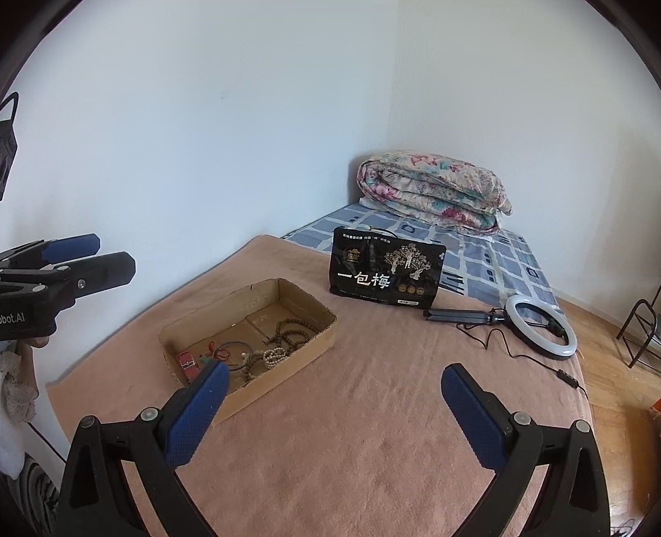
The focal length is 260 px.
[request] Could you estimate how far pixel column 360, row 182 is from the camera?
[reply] 118.4 cm
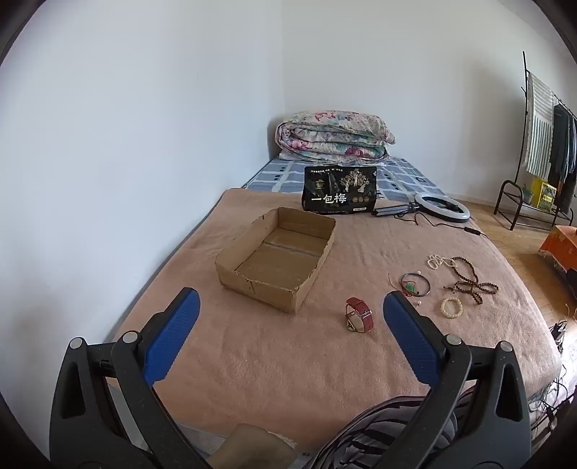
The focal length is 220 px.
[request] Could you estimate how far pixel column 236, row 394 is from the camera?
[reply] 23.3 cm
